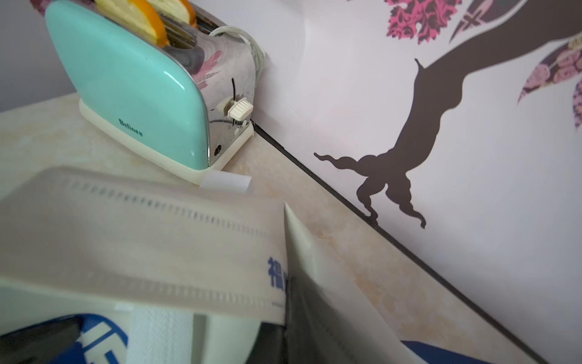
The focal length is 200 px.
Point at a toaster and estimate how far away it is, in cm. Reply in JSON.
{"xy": [168, 99], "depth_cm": 25.6}
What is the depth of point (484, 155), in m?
0.291
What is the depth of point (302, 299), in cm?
8.1
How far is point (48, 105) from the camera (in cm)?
37.0
